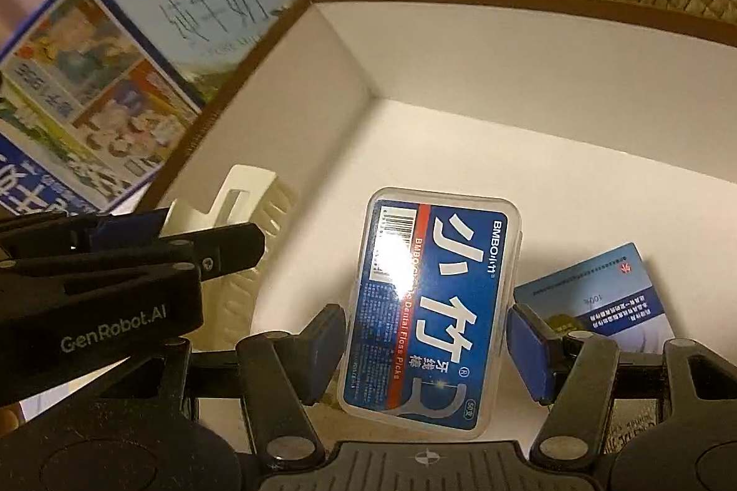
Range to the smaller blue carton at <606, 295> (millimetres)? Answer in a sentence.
The depth of the smaller blue carton at <606, 295> is 198 mm.

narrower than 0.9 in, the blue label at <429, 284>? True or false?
False.

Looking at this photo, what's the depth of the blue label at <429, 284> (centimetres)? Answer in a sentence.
The estimated depth of the blue label at <429, 284> from the camera is 13.7 cm.

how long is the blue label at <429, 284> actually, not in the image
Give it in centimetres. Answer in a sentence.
The longest visible dimension of the blue label at <429, 284> is 6.5 cm.

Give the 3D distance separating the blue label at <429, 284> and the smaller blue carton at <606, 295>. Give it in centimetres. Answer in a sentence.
The distance separating the blue label at <429, 284> and the smaller blue carton at <606, 295> is roughly 10.3 cm.

